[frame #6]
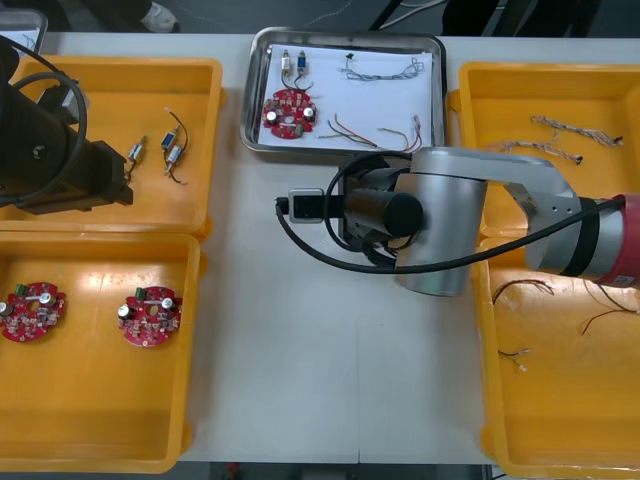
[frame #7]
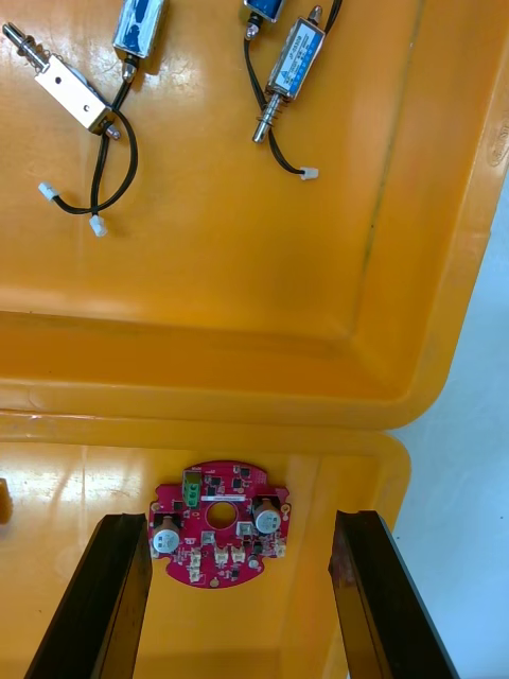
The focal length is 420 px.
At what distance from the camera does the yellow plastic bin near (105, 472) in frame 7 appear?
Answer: 0.255 m from the camera.
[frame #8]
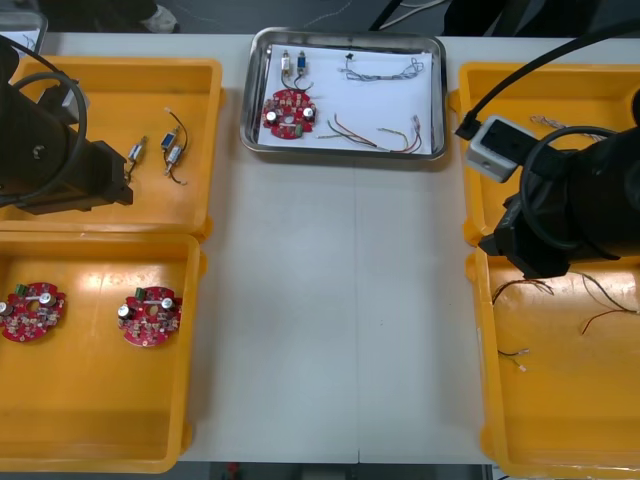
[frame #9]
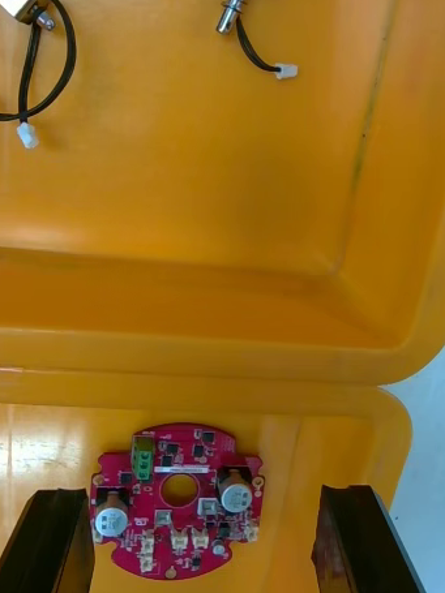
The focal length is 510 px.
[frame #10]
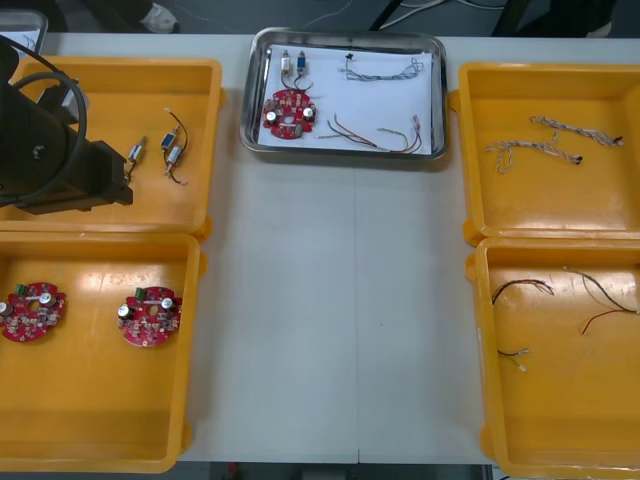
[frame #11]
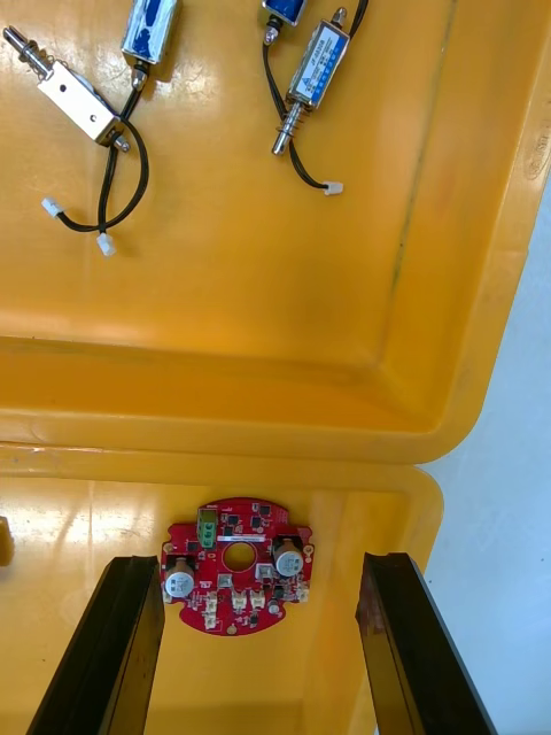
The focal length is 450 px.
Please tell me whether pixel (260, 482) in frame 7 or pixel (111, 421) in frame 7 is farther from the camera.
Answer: The more distant is pixel (260, 482) in frame 7.
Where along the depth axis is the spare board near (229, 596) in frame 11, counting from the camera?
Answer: Around 0.271 m.
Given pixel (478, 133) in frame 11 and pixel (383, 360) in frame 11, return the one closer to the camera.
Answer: Pixel (478, 133) in frame 11 is closer.
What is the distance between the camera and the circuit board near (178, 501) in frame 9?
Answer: The camera is 0.279 m from the circuit board near (178, 501) in frame 9.
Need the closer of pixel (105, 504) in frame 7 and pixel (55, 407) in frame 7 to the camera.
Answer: Pixel (55, 407) in frame 7 is closer to the camera.
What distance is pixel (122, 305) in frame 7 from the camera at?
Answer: 0.224 m.
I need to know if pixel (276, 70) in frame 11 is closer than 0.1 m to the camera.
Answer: No
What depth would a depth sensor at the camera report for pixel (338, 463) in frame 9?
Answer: The camera is 0.235 m from pixel (338, 463) in frame 9.
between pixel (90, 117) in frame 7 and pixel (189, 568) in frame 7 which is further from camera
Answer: Pixel (189, 568) in frame 7 is further away.
